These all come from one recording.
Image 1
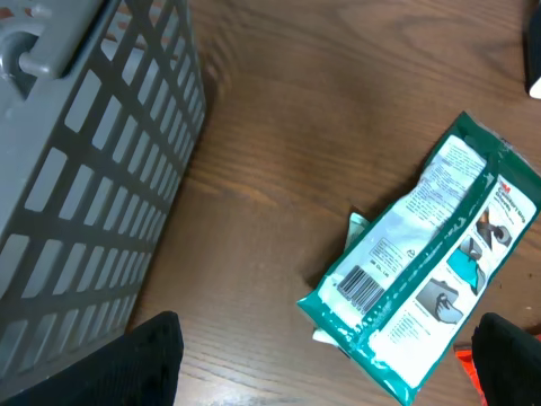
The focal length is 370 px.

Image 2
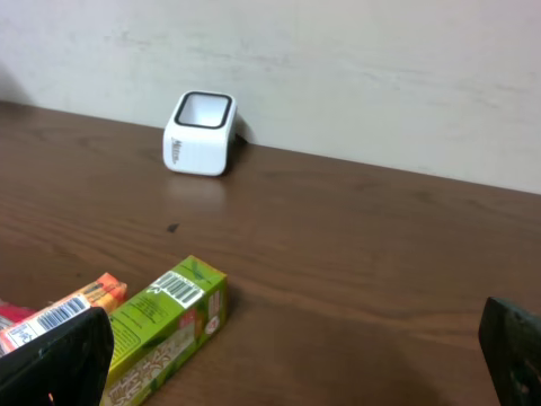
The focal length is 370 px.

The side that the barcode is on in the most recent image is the left.
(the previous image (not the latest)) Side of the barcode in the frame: right.
